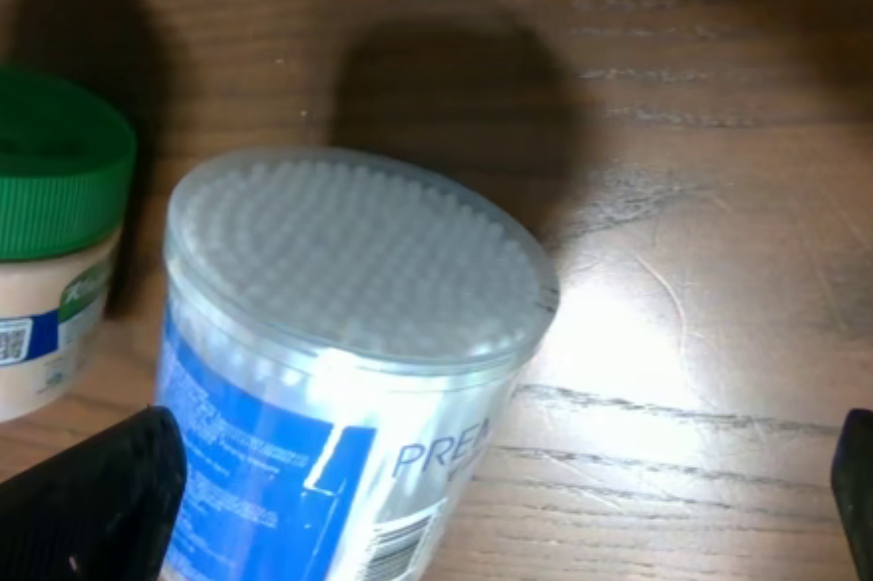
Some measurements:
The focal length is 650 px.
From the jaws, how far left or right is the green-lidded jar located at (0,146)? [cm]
left by 12.0 cm

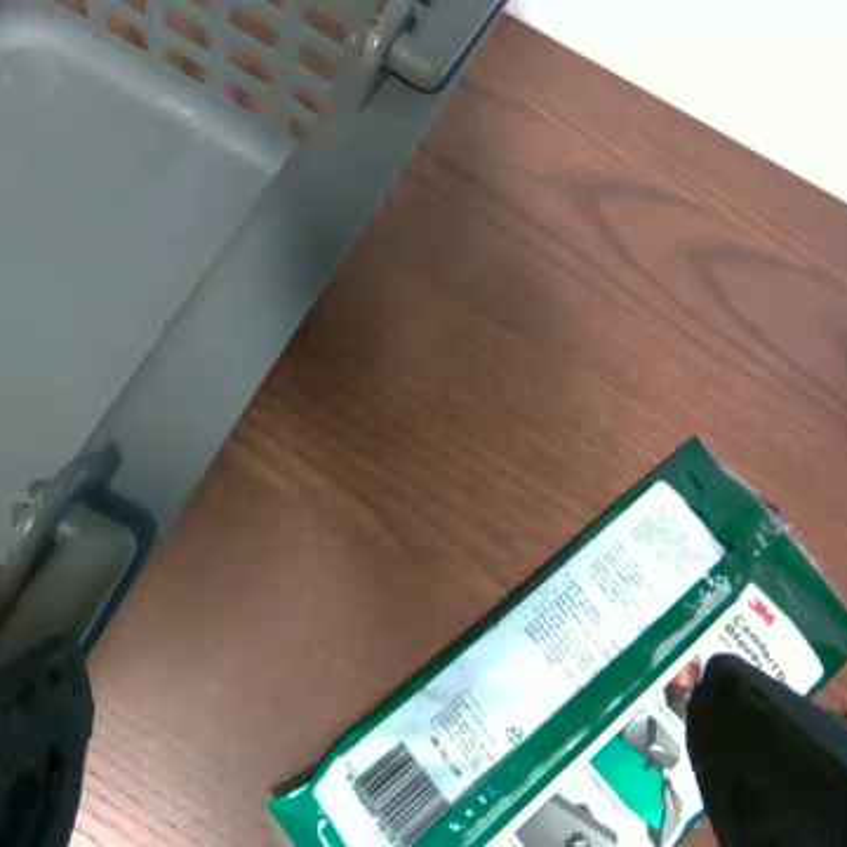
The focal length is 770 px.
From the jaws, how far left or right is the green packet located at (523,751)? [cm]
right by 6.7 cm

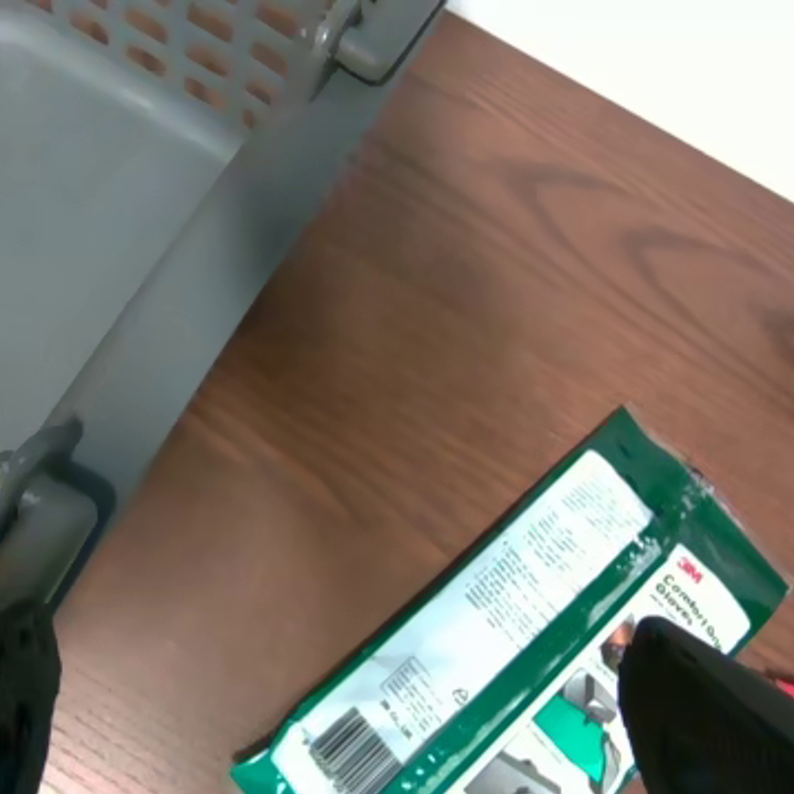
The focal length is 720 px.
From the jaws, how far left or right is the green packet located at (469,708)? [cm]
right by 6.9 cm

